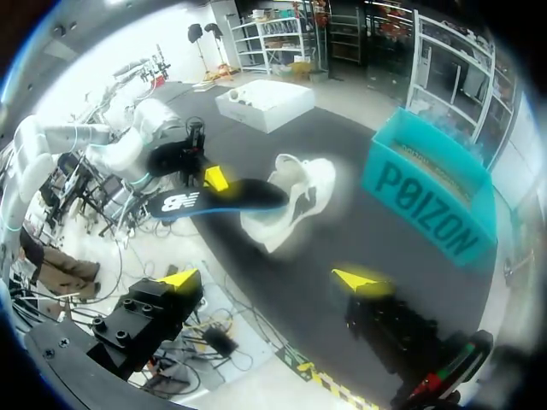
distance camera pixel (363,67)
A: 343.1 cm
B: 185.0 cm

A

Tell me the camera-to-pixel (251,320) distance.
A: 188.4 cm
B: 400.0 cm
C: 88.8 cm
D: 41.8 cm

C

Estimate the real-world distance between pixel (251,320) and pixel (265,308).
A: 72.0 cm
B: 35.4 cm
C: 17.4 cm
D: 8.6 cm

A

